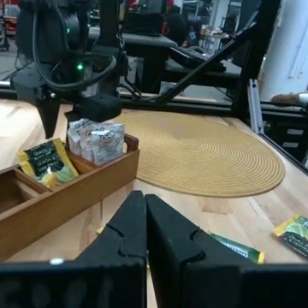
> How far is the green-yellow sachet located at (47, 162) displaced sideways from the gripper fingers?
Left by 10cm.
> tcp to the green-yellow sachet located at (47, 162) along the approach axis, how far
Approx. 23cm.
